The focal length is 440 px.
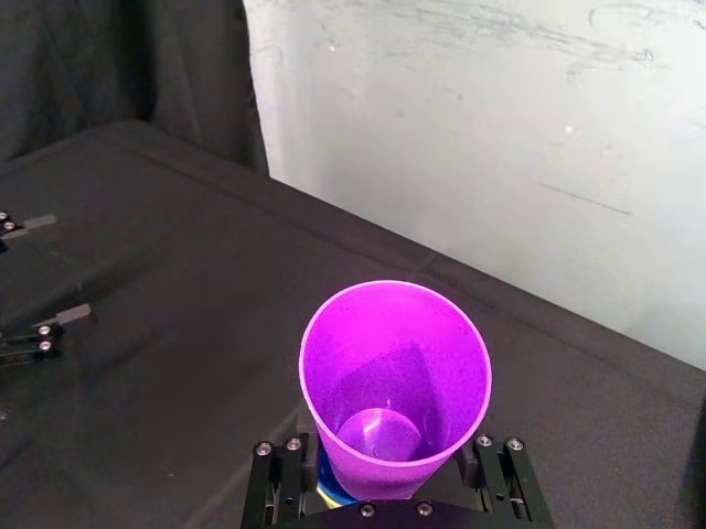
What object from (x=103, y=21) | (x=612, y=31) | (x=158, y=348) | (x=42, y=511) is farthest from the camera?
(x=103, y=21)

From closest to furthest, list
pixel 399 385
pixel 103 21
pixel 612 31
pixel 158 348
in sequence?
pixel 399 385, pixel 158 348, pixel 612 31, pixel 103 21

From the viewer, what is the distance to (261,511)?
132 mm

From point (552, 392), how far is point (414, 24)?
1.718 ft

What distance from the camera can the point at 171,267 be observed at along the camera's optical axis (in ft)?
1.479

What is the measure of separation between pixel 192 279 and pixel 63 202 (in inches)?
9.77

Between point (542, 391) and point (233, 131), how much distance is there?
2.163 feet

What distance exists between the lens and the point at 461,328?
158mm

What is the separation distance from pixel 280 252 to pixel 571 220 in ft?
1.383

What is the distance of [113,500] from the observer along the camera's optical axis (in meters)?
0.287

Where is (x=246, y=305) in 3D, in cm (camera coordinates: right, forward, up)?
(-10.4, 41.0, -3.2)

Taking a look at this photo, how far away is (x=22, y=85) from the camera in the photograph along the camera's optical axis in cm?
58.5

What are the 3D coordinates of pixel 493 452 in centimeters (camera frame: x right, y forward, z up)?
(4.8, 15.1, -6.3)

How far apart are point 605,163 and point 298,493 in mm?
565

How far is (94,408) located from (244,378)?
11.7 cm

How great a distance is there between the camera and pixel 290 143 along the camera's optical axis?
92.8 cm

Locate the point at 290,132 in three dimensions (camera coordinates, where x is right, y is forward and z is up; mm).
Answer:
(-139, 907, 290)

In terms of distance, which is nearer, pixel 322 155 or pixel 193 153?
pixel 193 153

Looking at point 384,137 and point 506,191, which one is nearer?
point 506,191

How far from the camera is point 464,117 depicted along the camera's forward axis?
0.635m

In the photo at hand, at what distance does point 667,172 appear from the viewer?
1.660ft

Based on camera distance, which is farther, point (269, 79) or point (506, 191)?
point (269, 79)

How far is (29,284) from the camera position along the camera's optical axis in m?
0.437
